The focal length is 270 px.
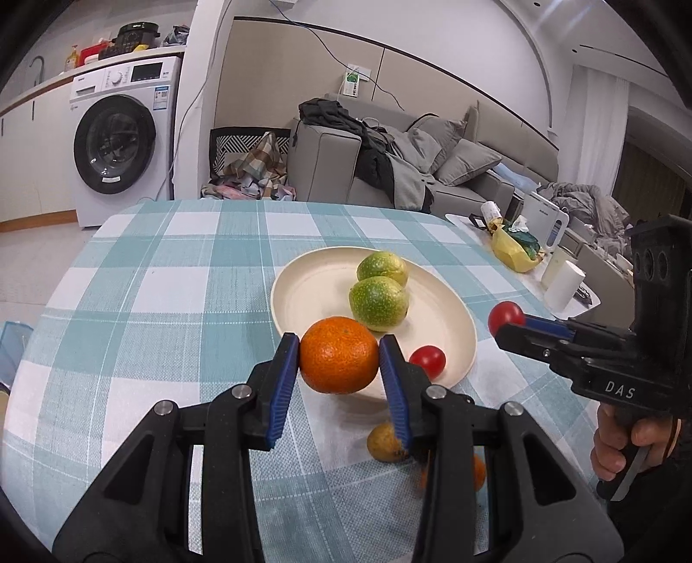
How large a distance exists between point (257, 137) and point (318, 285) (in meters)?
1.691

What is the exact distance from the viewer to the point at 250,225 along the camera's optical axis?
0.426 meters

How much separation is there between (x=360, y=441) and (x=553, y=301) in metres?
0.779

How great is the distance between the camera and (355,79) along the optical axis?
4.971 ft

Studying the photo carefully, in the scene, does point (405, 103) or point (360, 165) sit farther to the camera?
point (405, 103)

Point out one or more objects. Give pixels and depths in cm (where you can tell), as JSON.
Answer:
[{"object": "white roll", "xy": [562, 284], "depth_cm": 58.7}, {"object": "sofa", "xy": [453, 195], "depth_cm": 143.8}, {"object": "small red tomato", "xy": [427, 362]}, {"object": "yellow bag", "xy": [515, 249], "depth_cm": 73.5}, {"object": "yellowish fruit", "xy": [383, 444], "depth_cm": 15.8}, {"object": "cream plate", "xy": [303, 295], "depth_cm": 30.1}]

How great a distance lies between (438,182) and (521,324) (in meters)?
1.614

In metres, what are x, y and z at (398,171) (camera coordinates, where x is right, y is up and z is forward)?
(0.298, 0.508, 1.257)

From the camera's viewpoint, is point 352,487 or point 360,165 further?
point 360,165

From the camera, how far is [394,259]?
0.306 m

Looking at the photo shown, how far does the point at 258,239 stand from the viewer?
15.59 inches

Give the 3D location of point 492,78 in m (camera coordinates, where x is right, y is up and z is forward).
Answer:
(1.462, 1.840, 1.712)

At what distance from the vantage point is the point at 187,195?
1263 millimetres

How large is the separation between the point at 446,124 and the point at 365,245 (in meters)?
1.578

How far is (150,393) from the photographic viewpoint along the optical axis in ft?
0.541

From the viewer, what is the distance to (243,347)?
234mm

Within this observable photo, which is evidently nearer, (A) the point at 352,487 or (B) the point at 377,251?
(A) the point at 352,487

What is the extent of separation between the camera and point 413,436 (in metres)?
0.052
